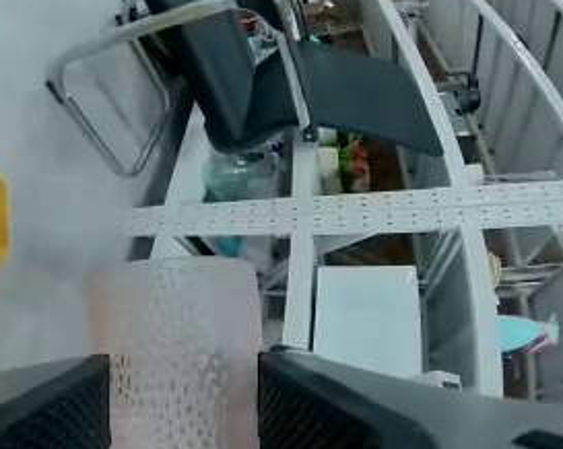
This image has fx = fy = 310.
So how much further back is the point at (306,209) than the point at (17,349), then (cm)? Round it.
The camera's distance to the point at (306,209) is greater than its distance to the point at (17,349) by 35 cm.

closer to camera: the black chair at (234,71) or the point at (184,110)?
Comparing the black chair at (234,71) and the point at (184,110), the smaller distance from the camera belongs to the black chair at (234,71).

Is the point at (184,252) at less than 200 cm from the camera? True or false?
true

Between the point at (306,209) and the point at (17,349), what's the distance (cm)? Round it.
The distance separating the point at (306,209) and the point at (17,349) is roughly 84 cm.

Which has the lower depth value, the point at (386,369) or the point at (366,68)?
When the point at (386,369) and the point at (366,68) are compared by distance to the camera, the closer is the point at (386,369).

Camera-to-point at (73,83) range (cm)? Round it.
The distance between the lens and the point at (73,83) is 73 cm.

